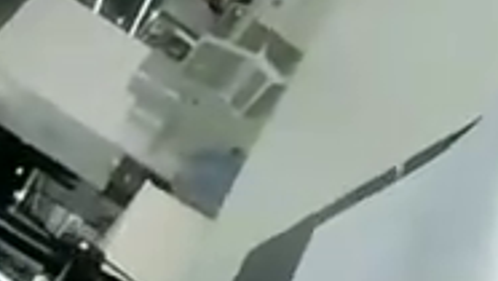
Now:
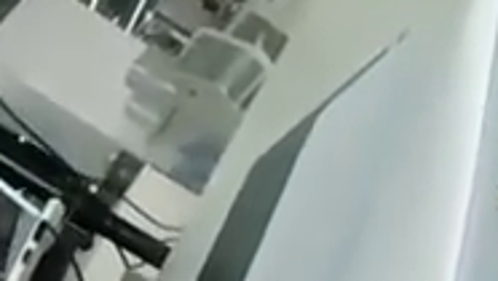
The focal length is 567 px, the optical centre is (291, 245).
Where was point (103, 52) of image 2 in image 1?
[106, 58]
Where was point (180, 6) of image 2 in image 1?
[186, 6]
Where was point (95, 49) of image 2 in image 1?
[98, 55]
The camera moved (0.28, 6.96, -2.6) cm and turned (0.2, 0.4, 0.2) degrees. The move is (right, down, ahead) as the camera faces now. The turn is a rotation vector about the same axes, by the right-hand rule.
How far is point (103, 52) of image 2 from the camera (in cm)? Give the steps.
Match in image 1: (106, 58)
Lens distortion: too large to triangulate
Estimated depth ≈ 431.8 cm
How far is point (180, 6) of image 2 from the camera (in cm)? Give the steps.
Match in image 1: (186, 6)
Lens distortion: too large to triangulate
Estimated depth ≈ 462.2 cm
